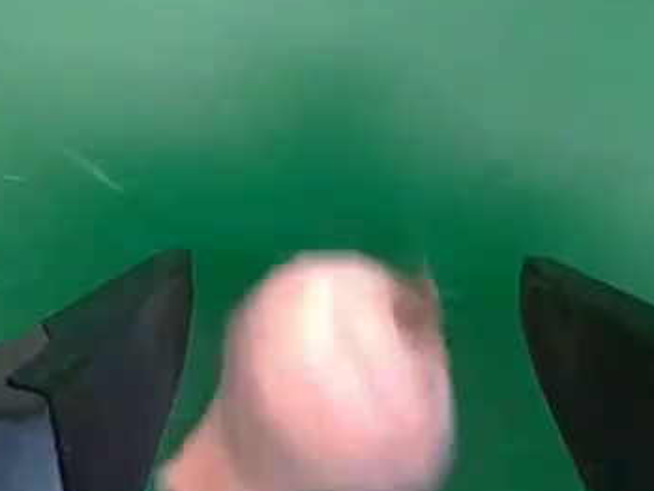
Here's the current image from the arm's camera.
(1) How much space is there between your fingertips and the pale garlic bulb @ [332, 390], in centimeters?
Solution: 2.1 centimeters in a straight line.
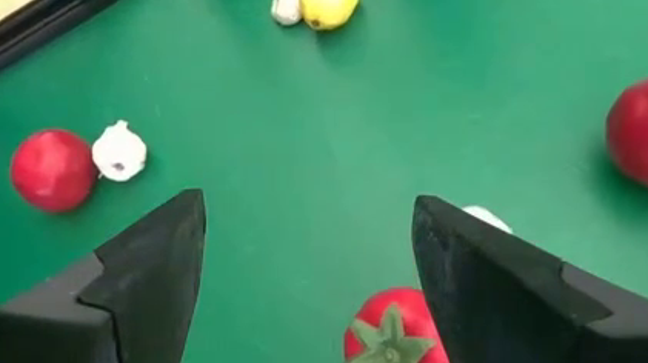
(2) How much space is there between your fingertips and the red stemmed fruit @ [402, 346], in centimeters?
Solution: 16.3 centimeters in a straight line.
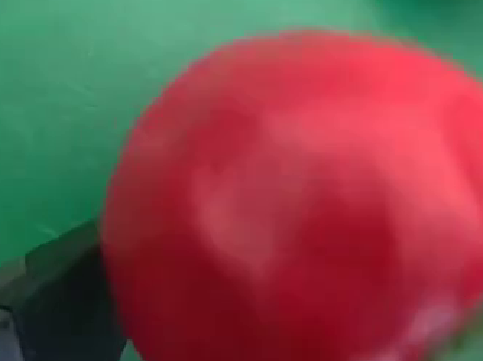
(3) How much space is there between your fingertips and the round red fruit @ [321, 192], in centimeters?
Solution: 4.5 centimeters in a straight line.
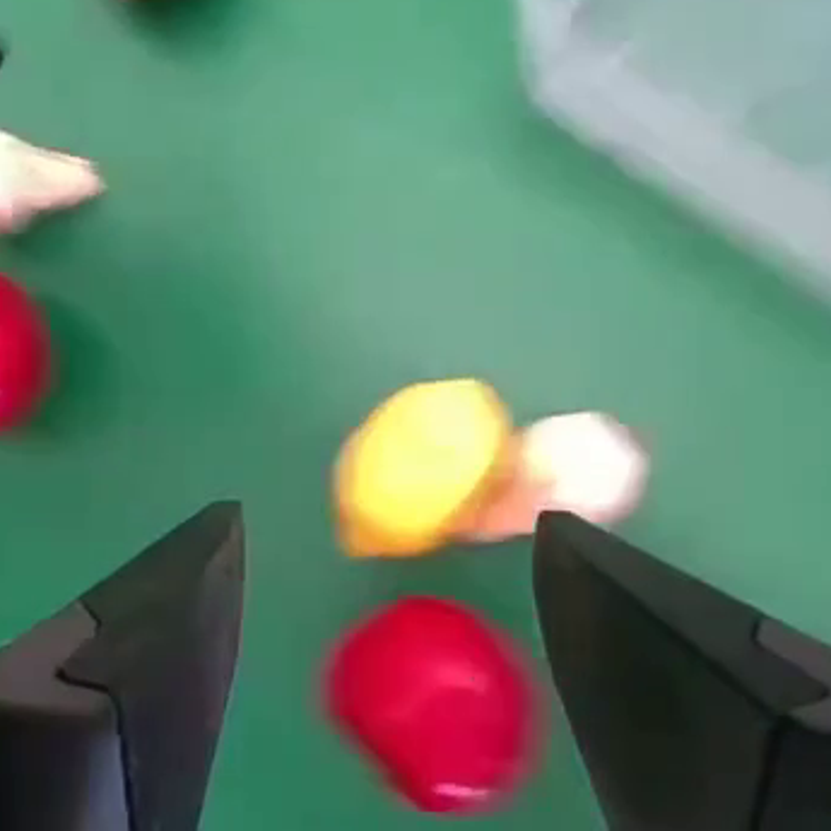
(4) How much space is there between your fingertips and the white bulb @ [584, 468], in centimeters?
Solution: 16.0 centimeters in a straight line.
